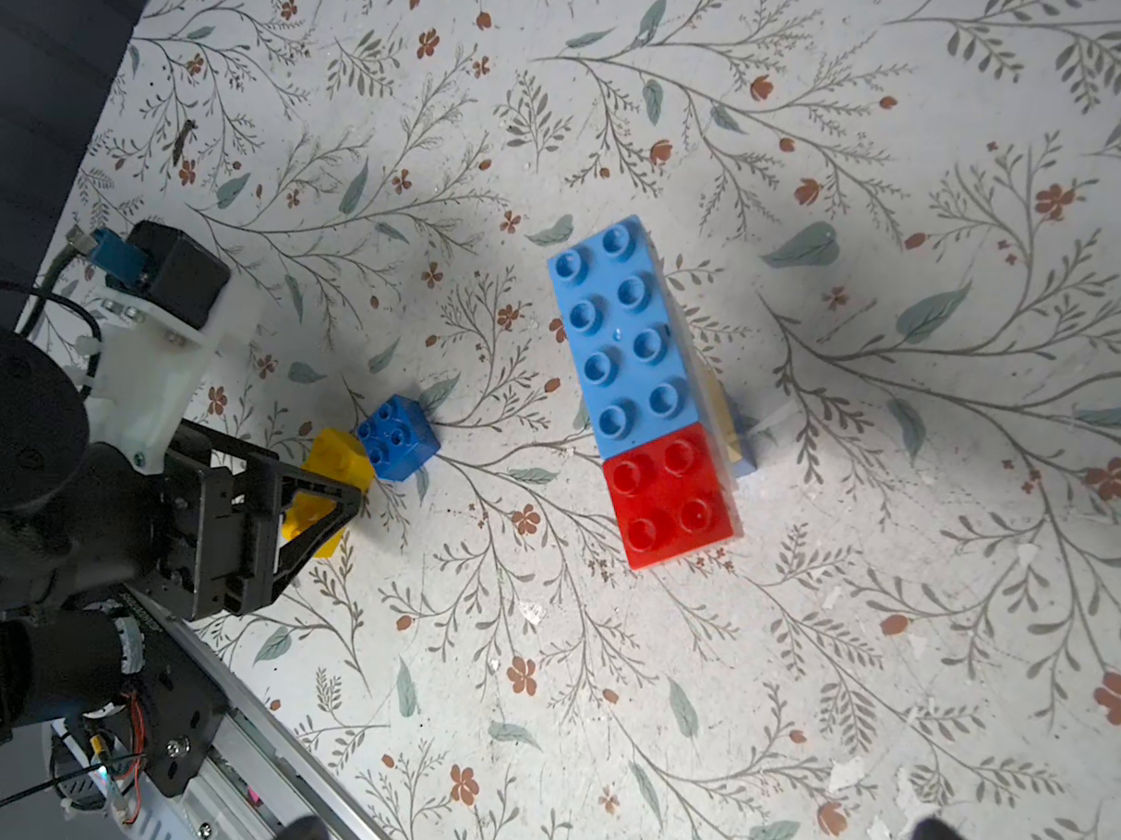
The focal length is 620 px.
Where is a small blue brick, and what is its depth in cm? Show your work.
Location: (401, 442)
Edges: (367, 454), (427, 422)
Apparent size = sqrt((427 - 367)^2 + (454 - 422)^2) = 68 px
Real size ≈ 3.5 cm
Distance from the camera = focal length * real size / apparent size = 620 * 3.5 / 68 = 31.9 cm
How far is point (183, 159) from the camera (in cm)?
44.2
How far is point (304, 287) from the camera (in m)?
0.391
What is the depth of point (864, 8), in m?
0.283
